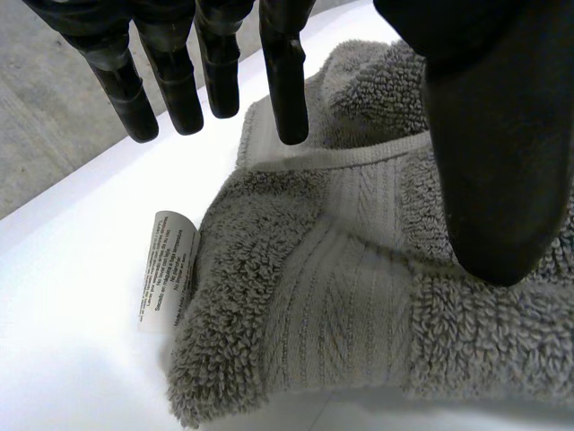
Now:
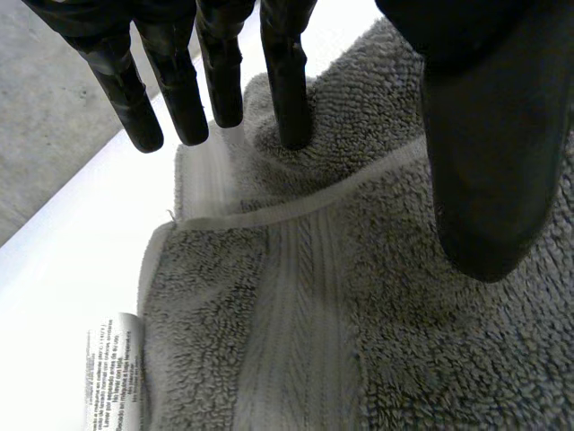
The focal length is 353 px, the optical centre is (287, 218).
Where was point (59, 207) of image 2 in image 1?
[107, 163]
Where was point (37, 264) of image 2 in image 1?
[77, 209]
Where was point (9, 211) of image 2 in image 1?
[60, 158]
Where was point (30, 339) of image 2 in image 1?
[59, 275]
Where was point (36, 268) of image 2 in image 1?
[76, 212]
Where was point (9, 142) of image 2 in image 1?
[74, 93]
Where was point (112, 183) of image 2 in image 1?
[162, 147]
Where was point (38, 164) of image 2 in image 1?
[95, 120]
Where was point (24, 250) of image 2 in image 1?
[67, 196]
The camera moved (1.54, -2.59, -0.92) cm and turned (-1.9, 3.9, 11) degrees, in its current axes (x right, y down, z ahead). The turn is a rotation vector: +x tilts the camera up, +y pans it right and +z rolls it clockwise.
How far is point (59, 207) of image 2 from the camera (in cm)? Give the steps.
In image 1: (107, 163)
Lens distortion: small
Without the rotation = (107, 163) rotated by (1.9, -3.9, -11) degrees = (66, 188)
Shift in y = 188 - 207 = -19 px
Pixels from centre = 188 - 218 = -30 px
Depth = (focal length * move down - pixels from centre * move ahead) / shift = (353 * (-2.59) - (-30) * (-0.92)) / (-19) = (-914.27 - 27.6) / (-19) = -941.87 / (-19) = 49.6 cm
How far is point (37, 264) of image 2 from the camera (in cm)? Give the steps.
In image 1: (77, 209)
Lens distortion: small
Without the rotation = (77, 209) rotated by (1.9, -3.9, -11) degrees = (44, 241)
Shift in y = 241 - 264 = -23 px
Pixels from centre = 241 - 218 = 23 px
Depth = (focal length * move down - pixels from centre * move ahead) / shift = (353 * (-2.59) - 23 * (-0.92)) / (-23) = (-914.27 - (-21.16)) / (-23) = -893.11 / (-23) = 38.8 cm
